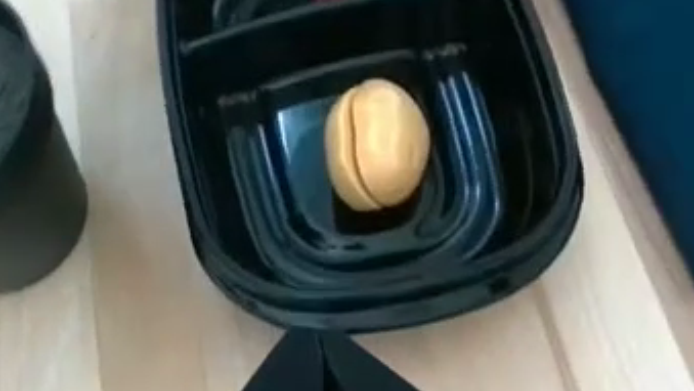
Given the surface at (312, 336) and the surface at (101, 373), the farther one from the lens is the surface at (101, 373).
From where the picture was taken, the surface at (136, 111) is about 33.6 cm away.
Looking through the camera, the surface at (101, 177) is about 31.9 cm away.
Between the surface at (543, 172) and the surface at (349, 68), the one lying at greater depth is the surface at (349, 68).
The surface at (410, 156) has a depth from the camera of 27.6 cm.
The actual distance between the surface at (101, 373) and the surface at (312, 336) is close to 20.6 cm.
